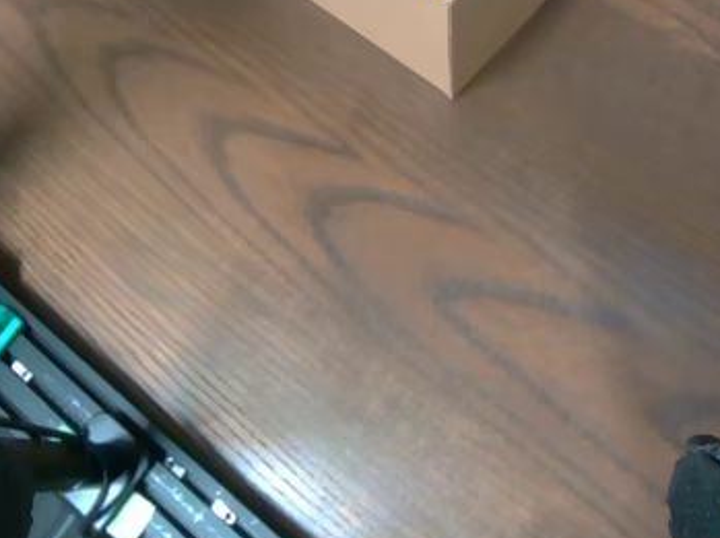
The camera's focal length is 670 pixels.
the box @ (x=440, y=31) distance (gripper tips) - 33.4 centimeters.
